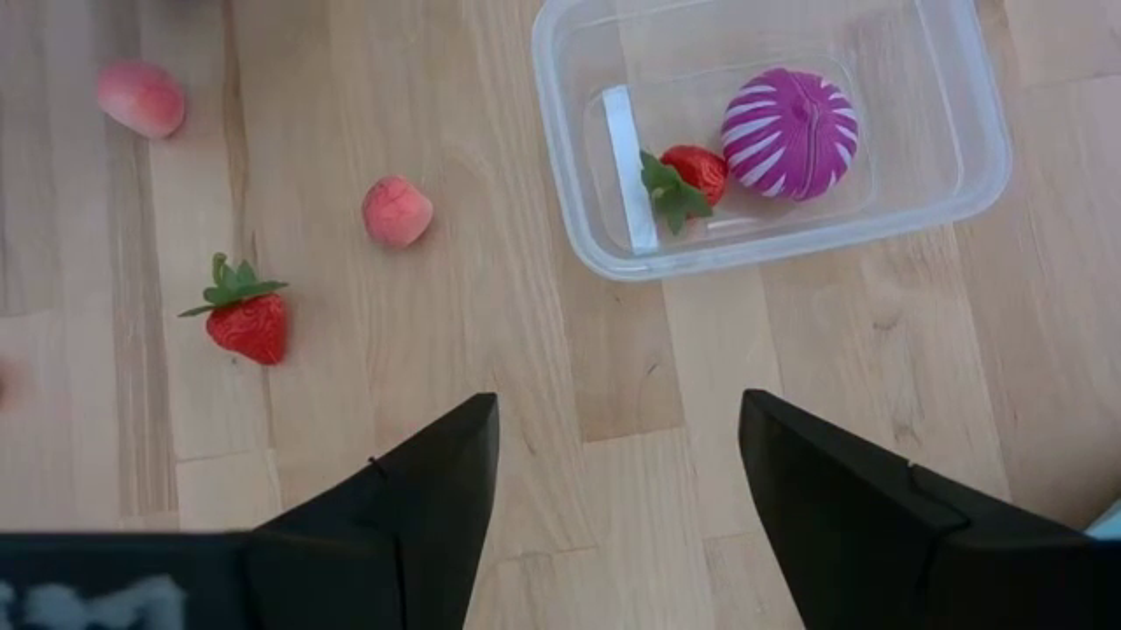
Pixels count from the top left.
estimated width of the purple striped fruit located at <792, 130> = 5.4 centimeters
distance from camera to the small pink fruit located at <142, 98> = 25.1 centimeters
